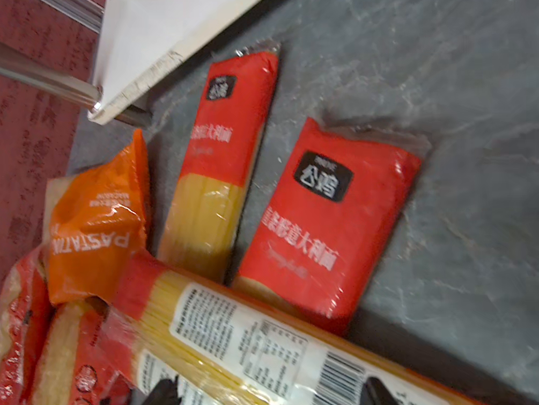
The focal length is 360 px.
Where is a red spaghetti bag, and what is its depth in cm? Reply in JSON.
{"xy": [345, 182], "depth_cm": 21.0}
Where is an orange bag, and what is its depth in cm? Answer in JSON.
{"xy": [102, 211], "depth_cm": 38.1}
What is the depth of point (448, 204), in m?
0.194
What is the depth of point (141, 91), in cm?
36.6
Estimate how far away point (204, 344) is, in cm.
22.0
